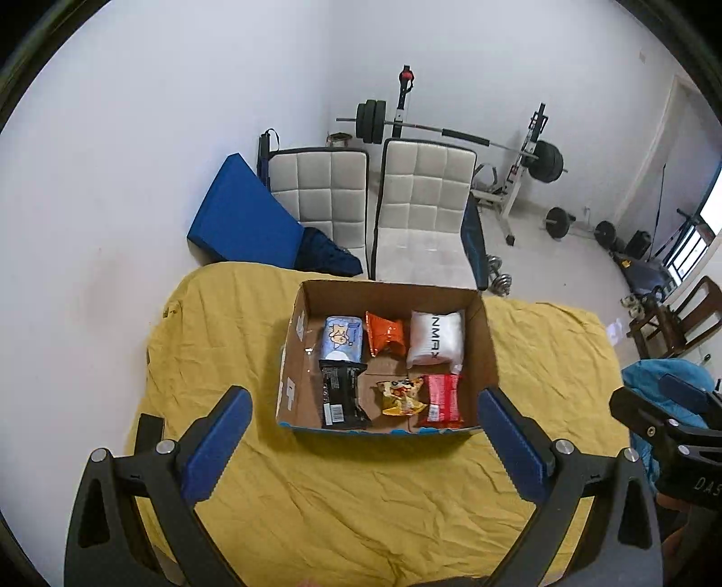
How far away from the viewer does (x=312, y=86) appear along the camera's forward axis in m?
1.09

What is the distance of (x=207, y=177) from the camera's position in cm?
56.9

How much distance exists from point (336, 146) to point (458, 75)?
996 mm

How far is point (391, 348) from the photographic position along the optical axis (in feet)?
1.64

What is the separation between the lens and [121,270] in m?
0.36

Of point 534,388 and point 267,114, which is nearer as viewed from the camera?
point 534,388

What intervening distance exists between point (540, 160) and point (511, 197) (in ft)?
1.42

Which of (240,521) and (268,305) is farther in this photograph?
(268,305)

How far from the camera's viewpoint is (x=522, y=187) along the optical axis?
1955 mm

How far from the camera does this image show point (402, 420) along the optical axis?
1.444 feet

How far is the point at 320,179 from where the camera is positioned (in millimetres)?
901

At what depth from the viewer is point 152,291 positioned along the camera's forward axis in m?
0.45

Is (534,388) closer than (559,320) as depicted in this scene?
Yes

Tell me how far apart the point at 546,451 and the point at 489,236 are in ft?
6.85

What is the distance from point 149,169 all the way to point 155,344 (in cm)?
33.8

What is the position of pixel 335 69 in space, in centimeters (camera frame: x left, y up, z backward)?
(16.4, 151.7, -132.0)

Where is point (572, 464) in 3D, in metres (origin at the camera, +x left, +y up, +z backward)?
(-0.061, -0.046, -0.053)

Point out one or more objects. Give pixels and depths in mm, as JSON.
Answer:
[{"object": "open cardboard box", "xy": [487, 344], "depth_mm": 432}, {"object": "light blue pack", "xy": [342, 336], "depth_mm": 486}, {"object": "yellow pack", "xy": [401, 397], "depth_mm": 430}, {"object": "orange pack", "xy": [383, 332], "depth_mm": 486}, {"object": "yellow cloth", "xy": [361, 487], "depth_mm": 369}, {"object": "red pack", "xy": [442, 399], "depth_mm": 432}]
